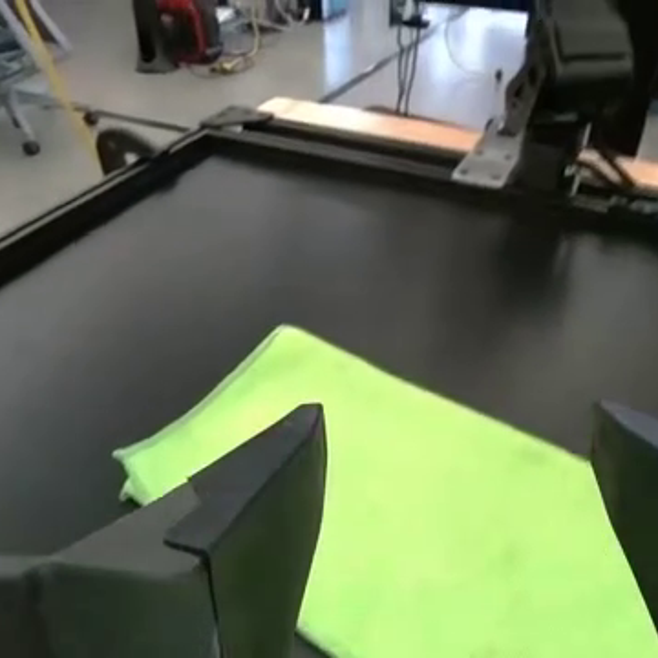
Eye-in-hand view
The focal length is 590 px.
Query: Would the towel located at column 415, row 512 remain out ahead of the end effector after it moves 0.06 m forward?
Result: yes
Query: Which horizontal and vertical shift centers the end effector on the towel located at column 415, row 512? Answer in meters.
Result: left by 0.003, down by 0.130
